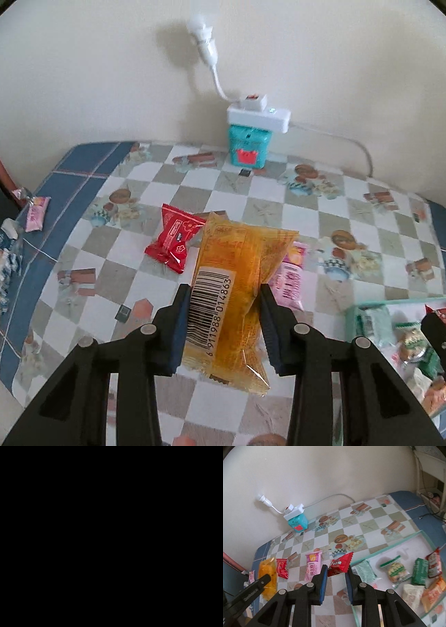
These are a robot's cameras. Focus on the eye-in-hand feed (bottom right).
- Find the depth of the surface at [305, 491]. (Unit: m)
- 0.401 metres
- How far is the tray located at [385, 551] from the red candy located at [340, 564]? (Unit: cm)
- 19.8 centimetres
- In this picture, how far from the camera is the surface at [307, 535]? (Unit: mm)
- 448 millimetres
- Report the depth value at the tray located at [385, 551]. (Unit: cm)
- 24.0 centimetres
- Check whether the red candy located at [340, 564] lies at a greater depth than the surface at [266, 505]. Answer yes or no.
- No
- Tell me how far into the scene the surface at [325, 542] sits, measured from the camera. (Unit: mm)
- 370 millimetres
